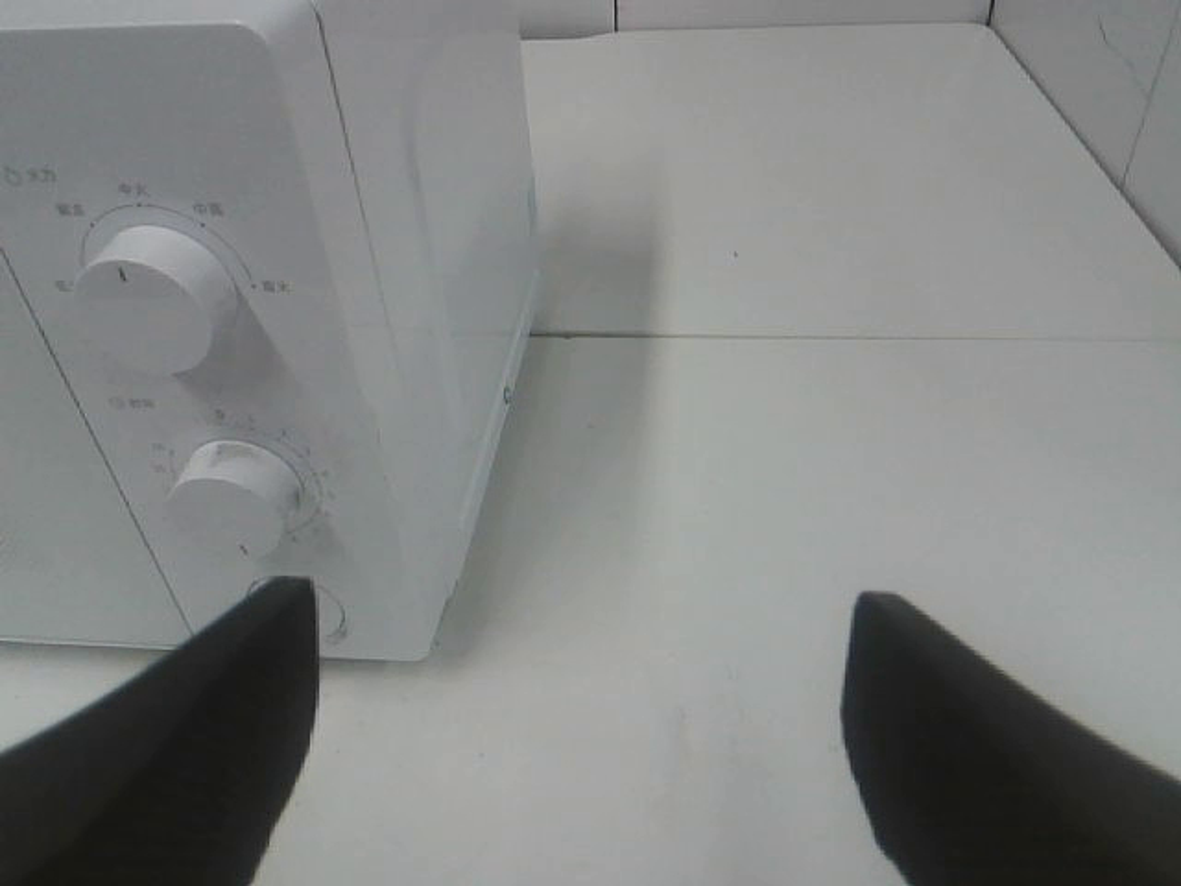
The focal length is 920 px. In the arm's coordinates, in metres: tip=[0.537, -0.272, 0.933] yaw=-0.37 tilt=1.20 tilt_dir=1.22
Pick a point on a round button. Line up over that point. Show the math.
Round button: at (157, 296)
Going straight down, the gripper lands: below the image
Offset right in the image ≈ -0.115 m
Offset up in the image ≈ 0.139 m
Image right, in the arm's axes = (cos(yaw), sin(yaw)) = (cos(-0.37), sin(-0.37)) = (0.932, -0.362)
Image up, in the arm's axes = (-sin(yaw), cos(yaw)) = (0.362, 0.932)
Move = offset right · image right + offset up · image up = -0.115 · (0.932, -0.362) + 0.139 · (0.362, 0.932) = (-0.057, 0.171) m
New position = tip + move = (0.537, -0.272) + (-0.057, 0.171) = (0.480, -0.101) m
Length of the move = √((-0.057)² + 0.171²) = 0.180 m
Lined up before the move (within 0.02 m)? 0.180 ≥ 0.02, so no
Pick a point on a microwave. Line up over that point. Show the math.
Microwave: at (268, 203)
Going straight down, the gripper lands: below the image
Offset right in the image ≈ -0.086 m
Offset up in the image ≈ 0.156 m
Image right, in the arm's axes = (cos(yaw), sin(yaw)) = (cos(-0.37), sin(-0.37)) = (0.932, -0.362)
Image up, in the arm's axes = (-sin(yaw), cos(yaw)) = (0.362, 0.932)
Move = offset right · image right + offset up · image up = -0.086 · (0.932, -0.362) + 0.156 · (0.362, 0.932) = (-0.024, 0.177) m
New position = tip + move = (0.537, -0.272) + (-0.024, 0.177) = (0.513, -0.095) m
Length of the move = √((-0.024)² + 0.177²) = 0.179 m
Lined up before the move (within 0.02 m)? 0.179 ≥ 0.02, so no
